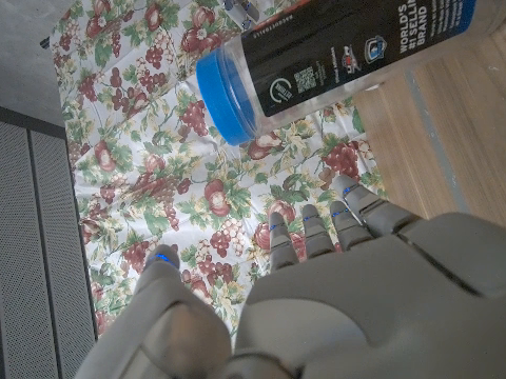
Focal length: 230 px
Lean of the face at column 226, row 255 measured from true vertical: 4°
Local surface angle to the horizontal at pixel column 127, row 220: 85°
